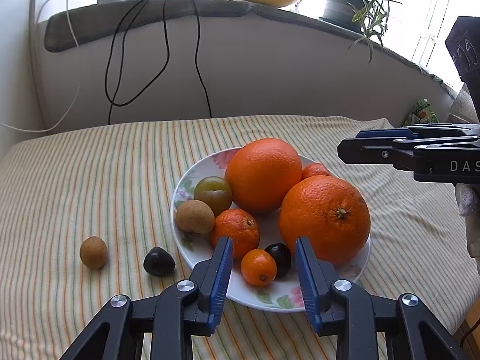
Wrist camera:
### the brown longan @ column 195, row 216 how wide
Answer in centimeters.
2.9

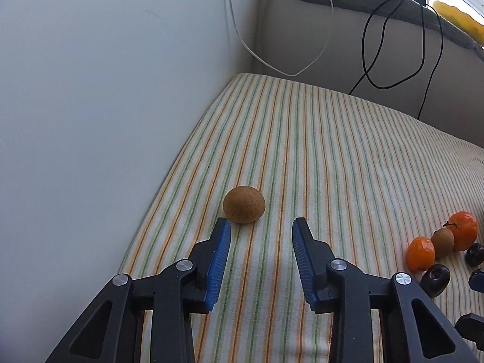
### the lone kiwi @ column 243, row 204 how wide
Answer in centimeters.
2.9

